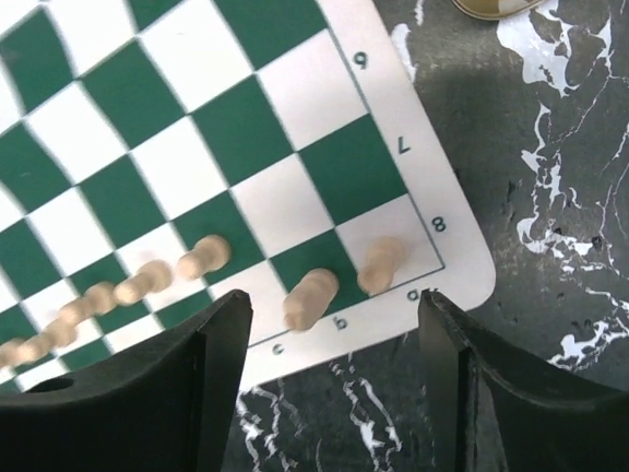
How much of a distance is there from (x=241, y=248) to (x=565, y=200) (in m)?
0.144

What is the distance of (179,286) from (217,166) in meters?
0.066

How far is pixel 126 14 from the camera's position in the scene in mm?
211

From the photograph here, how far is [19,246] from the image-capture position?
264 mm

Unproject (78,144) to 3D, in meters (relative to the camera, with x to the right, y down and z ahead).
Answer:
(-0.112, -0.043, 0.236)

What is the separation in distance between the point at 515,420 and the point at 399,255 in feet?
0.489

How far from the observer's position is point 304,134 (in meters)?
0.204

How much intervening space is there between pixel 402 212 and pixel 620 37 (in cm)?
10.4

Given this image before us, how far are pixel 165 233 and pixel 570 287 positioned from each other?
188 mm

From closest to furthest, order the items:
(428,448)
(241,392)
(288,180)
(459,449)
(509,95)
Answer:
(459,449) → (509,95) → (288,180) → (428,448) → (241,392)

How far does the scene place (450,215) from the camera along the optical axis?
196 millimetres

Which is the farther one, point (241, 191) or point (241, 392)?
point (241, 392)

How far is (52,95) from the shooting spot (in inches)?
9.13

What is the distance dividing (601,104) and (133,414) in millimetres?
184

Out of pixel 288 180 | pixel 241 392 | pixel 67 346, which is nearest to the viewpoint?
pixel 288 180

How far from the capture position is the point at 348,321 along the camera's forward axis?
0.223 meters

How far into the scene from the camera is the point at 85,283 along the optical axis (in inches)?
10.21

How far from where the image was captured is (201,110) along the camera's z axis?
0.214 m

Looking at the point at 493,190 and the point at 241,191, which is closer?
the point at 493,190

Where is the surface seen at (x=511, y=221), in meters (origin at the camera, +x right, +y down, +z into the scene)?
(0.082, -0.006, 0.191)

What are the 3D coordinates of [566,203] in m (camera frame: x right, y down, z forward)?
(0.102, -0.013, 0.183)

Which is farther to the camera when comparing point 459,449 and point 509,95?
point 509,95

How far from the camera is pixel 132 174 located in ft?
0.762
